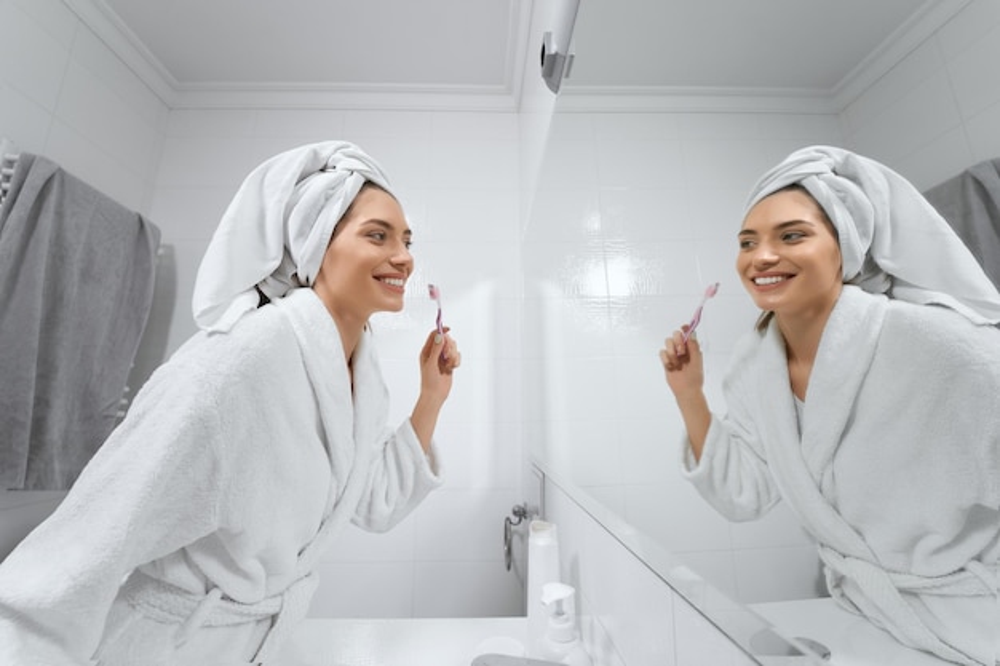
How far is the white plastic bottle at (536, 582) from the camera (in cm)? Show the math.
Edge pixels: (543, 519), (540, 655)
True size ≈ 26.5 cm
Size in the image = √((543 - 540)² + (655 - 519)²) = 136 px
Focal length ≈ 420 px
Distance from the camera = focal length · true size / size in the image = 420 · 26.5 / 136 = 81.8 cm
